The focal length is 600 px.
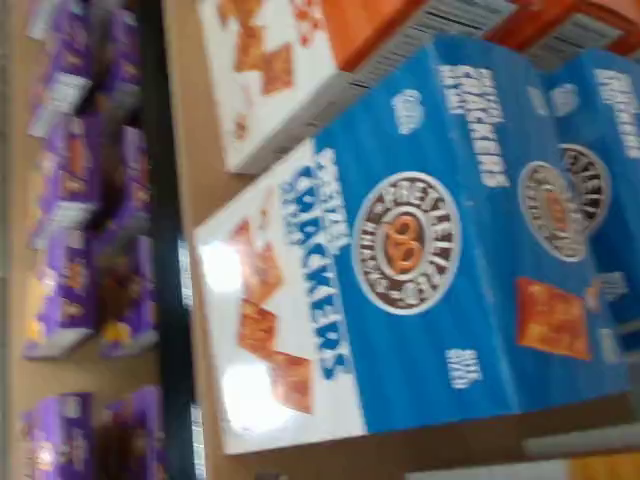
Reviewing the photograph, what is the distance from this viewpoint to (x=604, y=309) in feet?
0.773

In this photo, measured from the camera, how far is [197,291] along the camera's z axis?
1.246 feet

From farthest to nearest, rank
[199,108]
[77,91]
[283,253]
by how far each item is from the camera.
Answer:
[77,91], [199,108], [283,253]

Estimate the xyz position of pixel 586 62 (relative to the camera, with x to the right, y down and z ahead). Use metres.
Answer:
(0.136, -0.099, 0.320)

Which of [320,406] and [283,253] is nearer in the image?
[320,406]

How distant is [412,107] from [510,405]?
0.119 m

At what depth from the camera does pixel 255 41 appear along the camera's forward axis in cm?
39.2

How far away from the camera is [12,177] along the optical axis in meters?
0.998

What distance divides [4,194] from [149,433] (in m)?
0.519

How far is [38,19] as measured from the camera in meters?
1.079

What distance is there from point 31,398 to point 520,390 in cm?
87.1

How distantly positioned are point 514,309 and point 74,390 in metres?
0.873

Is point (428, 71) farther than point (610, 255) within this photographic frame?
No

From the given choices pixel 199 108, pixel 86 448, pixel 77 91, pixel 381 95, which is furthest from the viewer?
pixel 77 91

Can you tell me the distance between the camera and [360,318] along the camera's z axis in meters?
0.258

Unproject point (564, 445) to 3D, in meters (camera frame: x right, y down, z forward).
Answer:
(0.187, 0.154, 0.481)

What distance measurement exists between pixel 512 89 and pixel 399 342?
0.368 ft

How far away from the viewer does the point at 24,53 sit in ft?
3.604

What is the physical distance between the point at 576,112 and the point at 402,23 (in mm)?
104

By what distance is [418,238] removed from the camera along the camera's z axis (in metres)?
0.235

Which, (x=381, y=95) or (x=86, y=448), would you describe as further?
(x=86, y=448)

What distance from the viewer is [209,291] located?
37.0 centimetres

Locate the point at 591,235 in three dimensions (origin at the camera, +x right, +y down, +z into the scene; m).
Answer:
(0.131, -0.008, 0.301)
